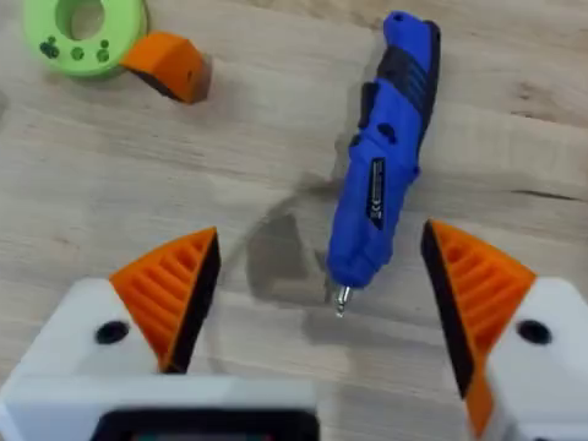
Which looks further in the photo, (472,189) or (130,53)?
(472,189)

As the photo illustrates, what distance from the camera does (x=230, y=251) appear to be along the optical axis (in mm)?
364

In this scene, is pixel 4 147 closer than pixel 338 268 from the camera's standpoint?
No

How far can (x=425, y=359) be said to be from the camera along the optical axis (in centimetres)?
36.2

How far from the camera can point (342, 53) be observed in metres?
0.354

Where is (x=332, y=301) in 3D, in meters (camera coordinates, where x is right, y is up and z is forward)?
(0.031, -0.066, 0.363)

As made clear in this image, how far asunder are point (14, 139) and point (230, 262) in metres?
0.200

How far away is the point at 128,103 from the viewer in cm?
36.2

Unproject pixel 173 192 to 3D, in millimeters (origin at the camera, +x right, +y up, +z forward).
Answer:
(-97, 22, 364)

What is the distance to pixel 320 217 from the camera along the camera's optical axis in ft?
1.181

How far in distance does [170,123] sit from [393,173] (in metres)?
0.181

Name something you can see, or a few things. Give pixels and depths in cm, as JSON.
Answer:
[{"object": "disc", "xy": [85, 27], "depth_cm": 35.9}, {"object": "blue screwdriver", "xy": [381, 165], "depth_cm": 31.4}]

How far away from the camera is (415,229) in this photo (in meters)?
0.358

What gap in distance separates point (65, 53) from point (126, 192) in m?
0.113

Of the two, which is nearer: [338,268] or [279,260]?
[338,268]

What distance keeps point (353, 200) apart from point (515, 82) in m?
0.168

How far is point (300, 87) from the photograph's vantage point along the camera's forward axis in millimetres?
357

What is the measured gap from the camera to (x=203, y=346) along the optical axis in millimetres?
368
